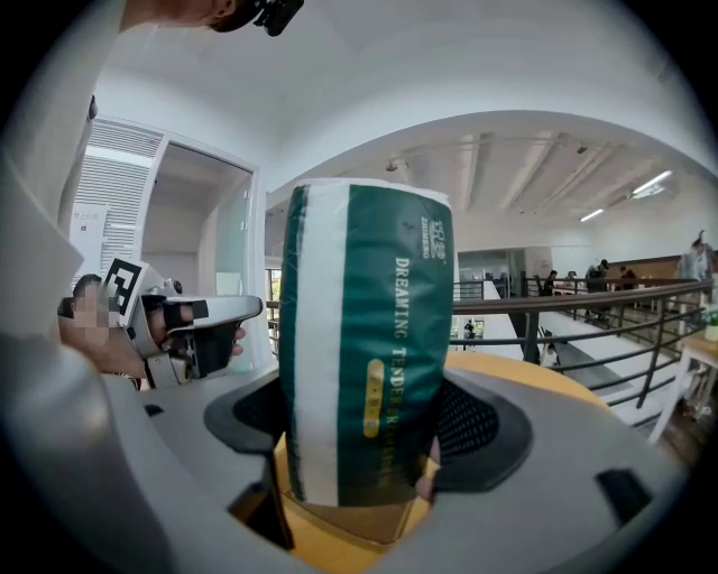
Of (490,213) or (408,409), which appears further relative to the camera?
(490,213)

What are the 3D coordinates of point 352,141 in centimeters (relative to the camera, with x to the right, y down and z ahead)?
(-4.1, -94.6, 92.5)

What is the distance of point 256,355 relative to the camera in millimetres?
1306

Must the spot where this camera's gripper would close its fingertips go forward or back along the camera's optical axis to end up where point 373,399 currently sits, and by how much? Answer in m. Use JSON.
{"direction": "back", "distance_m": 0.037}

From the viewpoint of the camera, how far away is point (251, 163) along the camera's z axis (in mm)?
1233

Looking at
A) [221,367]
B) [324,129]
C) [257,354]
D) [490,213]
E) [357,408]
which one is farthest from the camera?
[490,213]

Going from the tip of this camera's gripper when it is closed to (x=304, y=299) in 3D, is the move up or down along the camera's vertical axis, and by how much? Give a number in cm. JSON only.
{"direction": "up", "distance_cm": 4.6}

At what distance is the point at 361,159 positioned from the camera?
103.1 cm

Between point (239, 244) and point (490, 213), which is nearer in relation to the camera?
point (239, 244)

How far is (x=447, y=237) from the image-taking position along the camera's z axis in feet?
0.264

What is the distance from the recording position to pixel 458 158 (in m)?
2.385

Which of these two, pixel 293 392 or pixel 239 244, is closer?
pixel 293 392

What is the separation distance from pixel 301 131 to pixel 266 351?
2.150 metres

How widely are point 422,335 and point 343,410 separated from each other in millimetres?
52

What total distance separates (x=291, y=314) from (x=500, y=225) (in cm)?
579.4

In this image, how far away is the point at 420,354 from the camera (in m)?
0.074

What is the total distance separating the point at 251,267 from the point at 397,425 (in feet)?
5.129

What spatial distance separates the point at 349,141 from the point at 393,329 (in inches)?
51.74

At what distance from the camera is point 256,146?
123.6 centimetres

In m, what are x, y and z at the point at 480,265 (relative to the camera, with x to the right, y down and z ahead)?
(3.619, -0.547, 4.350)

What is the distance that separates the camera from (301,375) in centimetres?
6.9

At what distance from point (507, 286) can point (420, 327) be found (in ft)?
19.153

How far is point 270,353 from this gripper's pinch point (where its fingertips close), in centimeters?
169.6

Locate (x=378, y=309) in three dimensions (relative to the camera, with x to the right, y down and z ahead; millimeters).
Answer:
(9, 11, 72)

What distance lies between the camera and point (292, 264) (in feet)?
0.236

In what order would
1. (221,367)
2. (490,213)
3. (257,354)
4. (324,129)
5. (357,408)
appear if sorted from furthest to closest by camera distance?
1. (490,213)
2. (257,354)
3. (324,129)
4. (221,367)
5. (357,408)

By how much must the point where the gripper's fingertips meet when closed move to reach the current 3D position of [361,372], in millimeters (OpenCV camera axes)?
(8, -13, -37)
